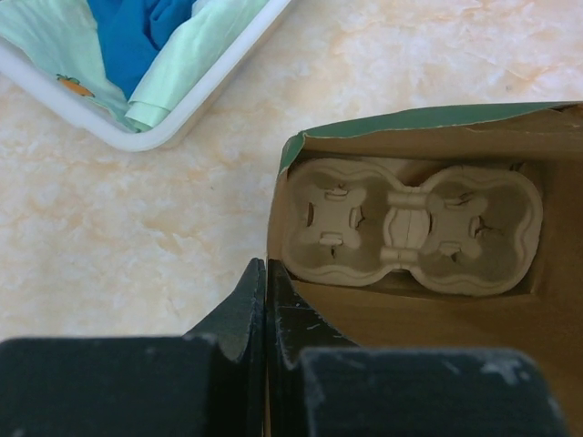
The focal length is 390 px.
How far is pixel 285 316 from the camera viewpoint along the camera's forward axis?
3.62 inches

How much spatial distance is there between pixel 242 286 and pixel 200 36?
245 millimetres

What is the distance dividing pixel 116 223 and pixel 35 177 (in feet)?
0.326

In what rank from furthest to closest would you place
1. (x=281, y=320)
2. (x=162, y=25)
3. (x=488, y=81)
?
(x=488, y=81), (x=162, y=25), (x=281, y=320)

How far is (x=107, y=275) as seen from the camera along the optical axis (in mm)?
365

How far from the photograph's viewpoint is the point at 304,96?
41.3 centimetres

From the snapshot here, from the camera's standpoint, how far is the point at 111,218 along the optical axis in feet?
1.239

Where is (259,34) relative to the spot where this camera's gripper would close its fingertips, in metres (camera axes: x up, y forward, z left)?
(0.166, 0.162, 0.017)

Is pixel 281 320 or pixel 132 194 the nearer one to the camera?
pixel 281 320

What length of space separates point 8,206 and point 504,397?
0.458 metres

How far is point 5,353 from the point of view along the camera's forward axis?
0.032m

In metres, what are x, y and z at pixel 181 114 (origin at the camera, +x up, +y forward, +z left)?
(0.079, 0.291, 0.083)

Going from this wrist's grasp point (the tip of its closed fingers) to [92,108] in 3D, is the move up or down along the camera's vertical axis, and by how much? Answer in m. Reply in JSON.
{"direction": "up", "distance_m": 0.106}

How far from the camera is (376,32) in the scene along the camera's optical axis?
43.4 cm

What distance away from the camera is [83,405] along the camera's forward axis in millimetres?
29

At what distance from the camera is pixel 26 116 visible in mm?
397

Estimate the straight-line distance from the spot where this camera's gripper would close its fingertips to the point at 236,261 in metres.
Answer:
0.230

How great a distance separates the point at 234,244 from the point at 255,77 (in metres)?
0.180

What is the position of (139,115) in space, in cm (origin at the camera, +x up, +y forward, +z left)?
(7.8, 28.8, 11.4)

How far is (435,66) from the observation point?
42.7 centimetres

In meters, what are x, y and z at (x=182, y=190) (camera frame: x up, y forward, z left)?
(0.028, 0.386, 0.109)

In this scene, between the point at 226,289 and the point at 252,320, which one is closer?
the point at 252,320

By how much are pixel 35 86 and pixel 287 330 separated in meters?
0.315

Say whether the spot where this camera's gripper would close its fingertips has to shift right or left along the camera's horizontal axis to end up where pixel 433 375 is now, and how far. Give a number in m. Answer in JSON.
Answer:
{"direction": "right", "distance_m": 0.021}

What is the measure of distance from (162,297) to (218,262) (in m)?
0.061

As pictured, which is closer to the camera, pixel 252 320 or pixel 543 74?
pixel 252 320

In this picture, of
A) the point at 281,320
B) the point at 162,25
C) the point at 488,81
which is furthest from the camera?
the point at 488,81
